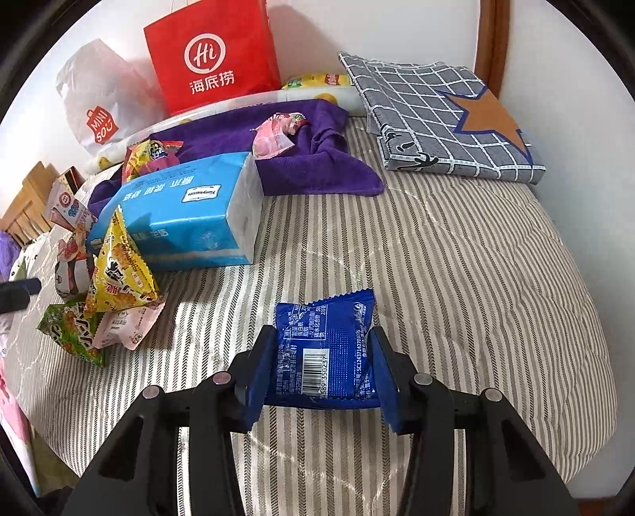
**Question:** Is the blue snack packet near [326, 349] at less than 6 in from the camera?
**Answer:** yes

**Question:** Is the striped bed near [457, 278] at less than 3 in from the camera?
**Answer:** no

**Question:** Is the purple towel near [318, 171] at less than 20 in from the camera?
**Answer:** yes

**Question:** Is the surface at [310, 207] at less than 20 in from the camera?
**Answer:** yes

